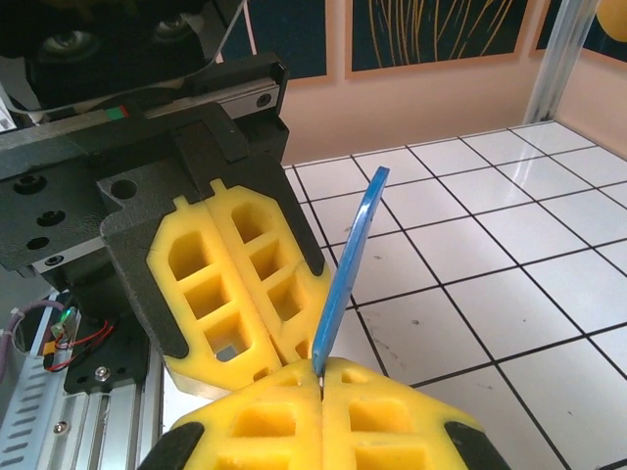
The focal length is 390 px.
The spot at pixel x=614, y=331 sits 373 mm from the camera.
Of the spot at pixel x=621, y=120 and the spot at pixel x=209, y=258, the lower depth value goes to the spot at pixel x=209, y=258.
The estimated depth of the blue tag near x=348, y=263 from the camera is 86 mm.
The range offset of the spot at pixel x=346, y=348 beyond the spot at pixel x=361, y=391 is 299 mm.
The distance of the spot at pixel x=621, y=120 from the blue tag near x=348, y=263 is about 777 mm.
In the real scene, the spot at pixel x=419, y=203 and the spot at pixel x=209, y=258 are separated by 477 mm, point to point.
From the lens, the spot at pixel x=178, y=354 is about 93 mm away.
